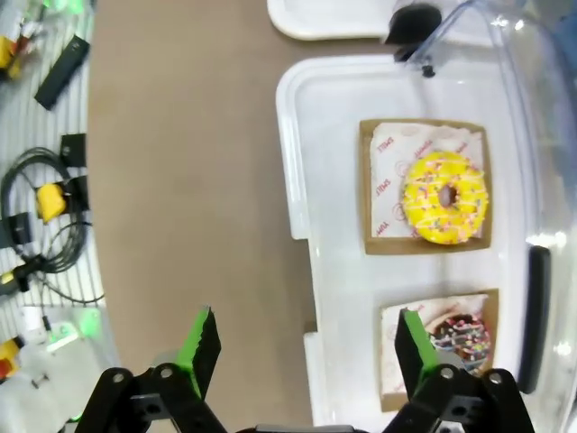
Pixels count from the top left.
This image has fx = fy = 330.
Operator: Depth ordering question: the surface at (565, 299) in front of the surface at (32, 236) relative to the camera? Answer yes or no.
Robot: Yes.
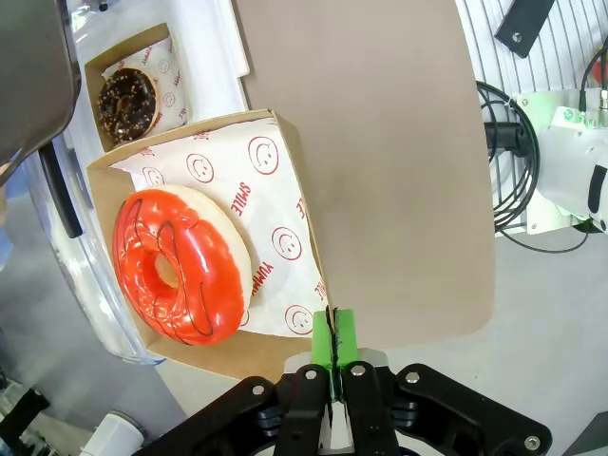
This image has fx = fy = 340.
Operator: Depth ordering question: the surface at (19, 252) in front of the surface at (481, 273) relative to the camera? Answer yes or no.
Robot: No.
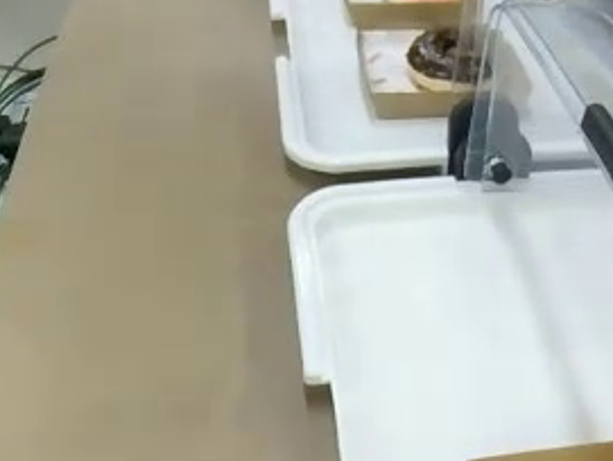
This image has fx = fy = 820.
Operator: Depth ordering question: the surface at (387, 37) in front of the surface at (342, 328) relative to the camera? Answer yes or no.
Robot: No.
